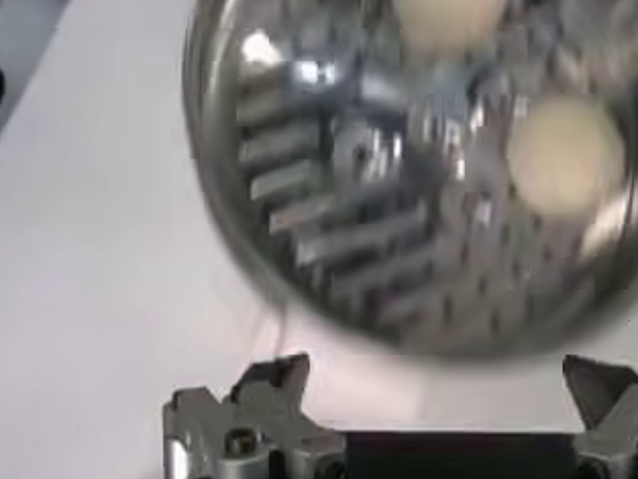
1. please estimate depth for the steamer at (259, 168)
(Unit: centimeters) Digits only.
40
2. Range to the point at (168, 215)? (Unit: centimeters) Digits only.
54
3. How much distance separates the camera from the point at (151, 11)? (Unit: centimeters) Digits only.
58
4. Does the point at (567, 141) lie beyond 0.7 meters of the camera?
No
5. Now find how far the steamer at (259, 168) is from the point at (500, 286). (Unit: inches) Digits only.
6
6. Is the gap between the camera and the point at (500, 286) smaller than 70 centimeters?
Yes
